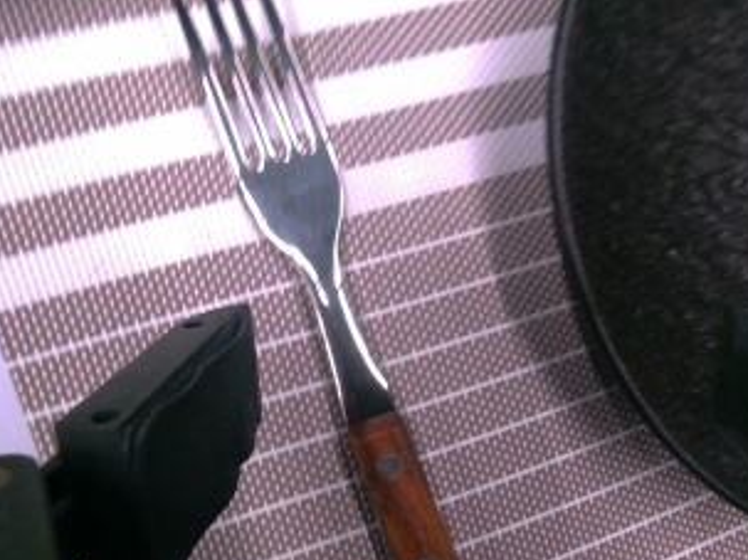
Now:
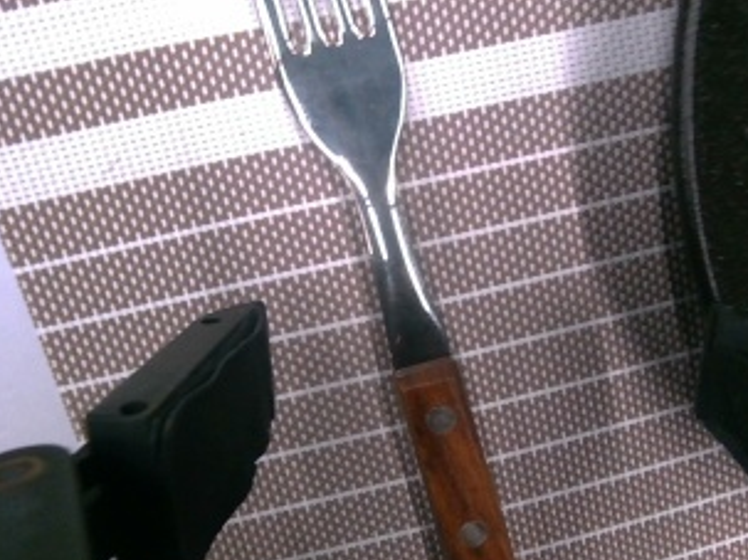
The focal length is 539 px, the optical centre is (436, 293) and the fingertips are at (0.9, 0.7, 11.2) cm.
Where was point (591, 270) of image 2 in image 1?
[511, 327]
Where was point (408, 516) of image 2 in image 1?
out of view
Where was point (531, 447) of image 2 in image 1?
[477, 488]
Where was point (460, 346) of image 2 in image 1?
[405, 402]
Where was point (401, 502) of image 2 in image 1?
[363, 549]
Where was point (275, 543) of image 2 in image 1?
out of view
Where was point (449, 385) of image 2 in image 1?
[395, 434]
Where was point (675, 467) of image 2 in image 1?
[606, 496]
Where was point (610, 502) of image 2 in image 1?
[553, 533]
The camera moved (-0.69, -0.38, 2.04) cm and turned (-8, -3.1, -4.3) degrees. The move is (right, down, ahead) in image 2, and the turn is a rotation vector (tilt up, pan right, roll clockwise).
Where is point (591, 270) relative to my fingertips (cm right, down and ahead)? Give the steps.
Match in image 1: (511, 327)
Lens distortion: small
With the camera's turn undone = (511, 327) rotated by (8, 3.1, 4.3) degrees = (541, 258)
Shift in x = 541 − 591 = -50 px
Pixels from centre = 541 − 436 = 105 px
Depth = (focal length × move right − pixels from centre × move ahead) ÷ shift = (539 × (-0.69) − 105 × 2.04) ÷ (-50) = (-371.91 − 214.2) ÷ (-50) = -586.11 ÷ (-50) = 11.7 cm
Right of the camera = (x − centre x) × depth ÷ focal length = (591 − 436) × 11.7 ÷ 539 = 3.4 cm
Down from the camera = (y − centre y) × depth ÷ focal length = (270 − 293) × 11.7 ÷ 539 = -0.5 cm
Offset = (right, down, depth) − fingertips = (3.4, -0.5, 11.7) − (0.9, 0.7, 11.2) = (2.5, -1.2, 0.5) cm
Between the fingers? maybe
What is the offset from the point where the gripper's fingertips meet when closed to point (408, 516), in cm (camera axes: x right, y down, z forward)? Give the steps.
Match in image 1: out of view, so can't triangulate
Depth ≈ 12.4 cm
Right of the camera = (x − centre x) × depth ÷ focal length = (408 − 436) × 12.4 ÷ 539 = -0.6 cm
Down from the camera = (y − centre y) × depth ÷ focal length = (516 − 293) × 12.4 ÷ 539 = 5.1 cm
Offset = (right, down, depth) − fingertips = (-0.6, 5.1, 12.4) − (0.9, 0.7, 11.2) = (-1.5, 4.4, 1.2) cm
Between the fingers? no
